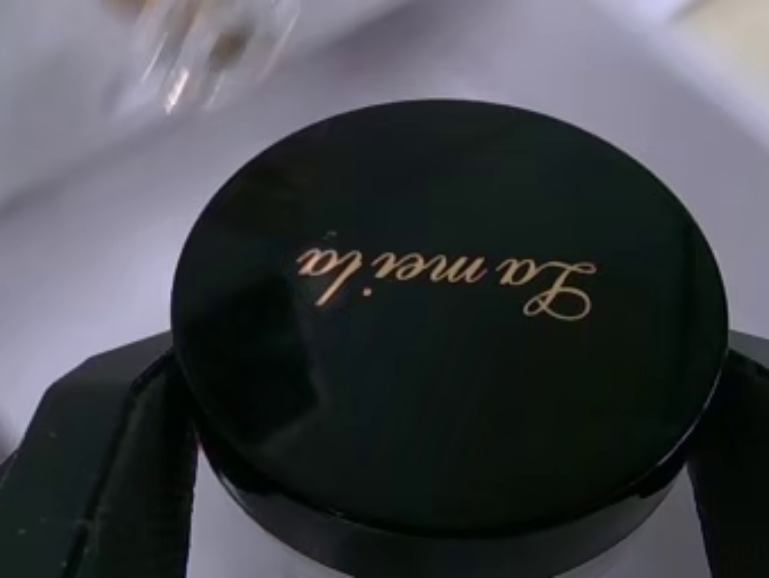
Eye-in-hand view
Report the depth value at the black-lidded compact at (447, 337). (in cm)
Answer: Close to 8.1 centimeters.
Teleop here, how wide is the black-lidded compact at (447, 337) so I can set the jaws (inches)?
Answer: About 1.9 inches across.
